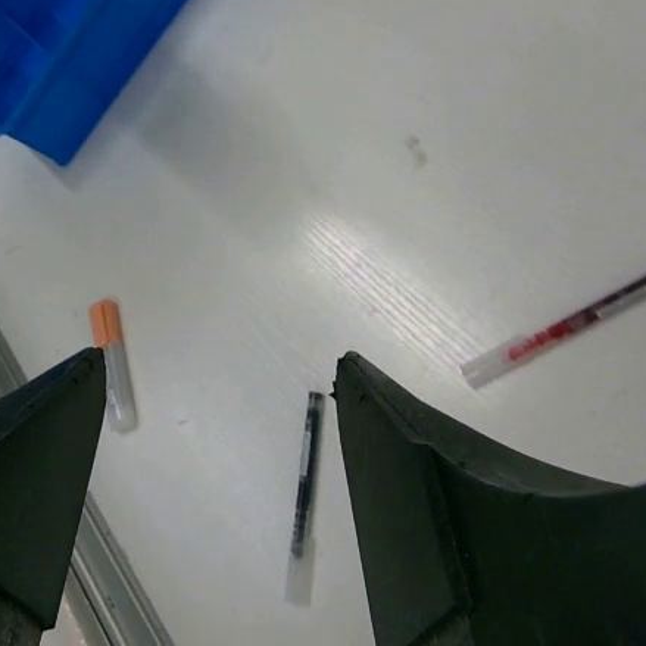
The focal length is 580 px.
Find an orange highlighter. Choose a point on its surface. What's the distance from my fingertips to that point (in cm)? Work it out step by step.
Where the fingertips would meet: at (218, 363), depth: about 14.9 cm
Orange highlighter: at (105, 314), depth: about 51.6 cm
Ahead = object depth - fingertip depth = 51.6 - 14.9 = 36.7 cm
Right of the fingertips: about -11.5 cm
Down from the fingertips: about 0.4 cm
Straight-line distance = sqrt(ahead^2 + right^2 + down^2) = sqrt(36.7^2 + (-11.5)^2 + 0.4^2) = 38.5 cm
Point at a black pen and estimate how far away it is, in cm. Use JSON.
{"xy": [314, 409], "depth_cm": 40.7}
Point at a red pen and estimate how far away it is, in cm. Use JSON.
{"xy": [511, 355], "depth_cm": 35.5}
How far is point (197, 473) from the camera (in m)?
0.447
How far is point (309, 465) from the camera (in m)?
0.399
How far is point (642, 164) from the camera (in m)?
0.346
